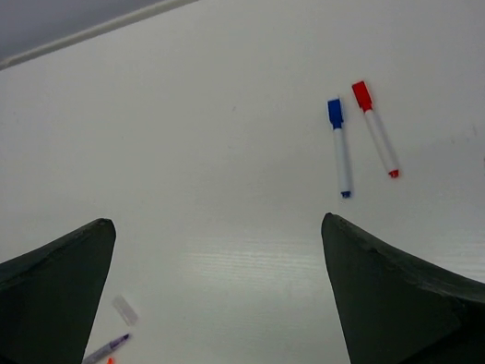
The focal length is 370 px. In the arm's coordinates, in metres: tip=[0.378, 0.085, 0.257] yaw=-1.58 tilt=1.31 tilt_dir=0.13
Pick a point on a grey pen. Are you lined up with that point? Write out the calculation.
Grey pen: at (100, 354)
Where the gripper would land, going straight down: (343, 283)
Offset right in the picture ≈ -0.301 m
Offset up in the picture ≈ -0.065 m
Picture right, in the arm's axes = (cos(yaw), sin(yaw)) = (cos(-1.58), sin(-1.58)) = (-0.009, -1.000)
Picture up, in the arm's axes = (-sin(yaw), cos(yaw)) = (1.000, -0.009)
Move = offset right × picture right + offset up × picture up = -0.301 × (-0.009, -1.000) + (-0.065) × (1.000, -0.009) = (-0.062, 0.302) m
Goal = tip + move = (0.378, 0.085) + (-0.062, 0.302) = (0.316, 0.387) m
Length of the move = √((-0.062)² + 0.302²) = 0.308 m
Lined up (within 0.02 m)? 0.308 ≥ 0.02, so no
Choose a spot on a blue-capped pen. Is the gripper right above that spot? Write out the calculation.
Blue-capped pen: at (334, 105)
Where the gripper would land, going straight down: (343, 283)
Offset right in the picture ≈ 0.017 m (measured in the arm's xy plane; from this camera angle, the point appears left of the landing spot)
Offset up in the picture ≈ 0.177 m
Picture right, in the arm's axes = (cos(yaw), sin(yaw)) = (cos(-1.58), sin(-1.58)) = (-0.009, -1.000)
Picture up, in the arm's axes = (-sin(yaw), cos(yaw)) = (1.000, -0.009)
Move = offset right × picture right + offset up × picture up = 0.017 × (-0.009, -1.000) + 0.177 × (1.000, -0.009) = (0.177, -0.019) m
Goal = tip + move = (0.378, 0.085) + (0.177, -0.019) = (0.555, 0.066) m
Length of the move = √(0.177² + (-0.019)²) = 0.178 m
Lined up (within 0.02 m)? 0.178 ≥ 0.02, so no
